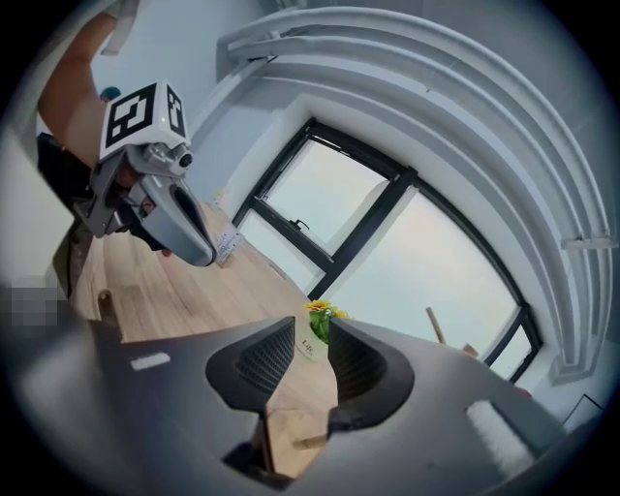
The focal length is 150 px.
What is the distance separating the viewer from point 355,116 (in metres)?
0.756

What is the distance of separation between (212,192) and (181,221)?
1.090 metres

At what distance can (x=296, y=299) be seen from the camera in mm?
658

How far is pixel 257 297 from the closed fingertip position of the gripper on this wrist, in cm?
44.3

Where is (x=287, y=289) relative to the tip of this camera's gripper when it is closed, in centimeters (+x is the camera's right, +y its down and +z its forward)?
(-11.5, 15.8, 57.6)

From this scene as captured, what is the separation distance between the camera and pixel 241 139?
0.889 m

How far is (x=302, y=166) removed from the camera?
1.148 meters

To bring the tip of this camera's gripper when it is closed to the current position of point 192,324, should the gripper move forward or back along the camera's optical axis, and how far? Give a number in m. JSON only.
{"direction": "forward", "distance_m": 0.141}

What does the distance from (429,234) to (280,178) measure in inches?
50.07

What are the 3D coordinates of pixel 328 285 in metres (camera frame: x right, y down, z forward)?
(0.110, 0.268, 0.959)

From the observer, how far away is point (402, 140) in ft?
2.241

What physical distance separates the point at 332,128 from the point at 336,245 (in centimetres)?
97.7

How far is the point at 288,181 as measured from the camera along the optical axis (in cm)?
118.8

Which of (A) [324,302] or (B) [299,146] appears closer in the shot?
(A) [324,302]

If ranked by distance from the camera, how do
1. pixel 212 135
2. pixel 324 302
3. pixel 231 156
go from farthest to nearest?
pixel 212 135, pixel 231 156, pixel 324 302

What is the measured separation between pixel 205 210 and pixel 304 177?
78.0cm

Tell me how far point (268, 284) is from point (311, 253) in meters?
0.488

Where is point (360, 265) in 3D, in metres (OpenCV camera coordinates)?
(0.348, 0.147, 1.016)

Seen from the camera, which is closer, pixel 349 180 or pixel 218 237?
pixel 218 237

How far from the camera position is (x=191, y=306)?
281 millimetres

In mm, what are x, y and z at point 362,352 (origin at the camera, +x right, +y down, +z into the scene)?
(28, 59, 68)

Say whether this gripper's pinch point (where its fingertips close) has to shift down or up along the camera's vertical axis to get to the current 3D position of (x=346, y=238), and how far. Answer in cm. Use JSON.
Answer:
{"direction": "up", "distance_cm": 9.9}

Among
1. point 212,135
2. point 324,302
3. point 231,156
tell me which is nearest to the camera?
point 324,302

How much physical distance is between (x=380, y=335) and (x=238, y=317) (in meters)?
0.406

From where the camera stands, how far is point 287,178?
119.2 centimetres

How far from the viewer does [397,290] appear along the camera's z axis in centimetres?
93.4
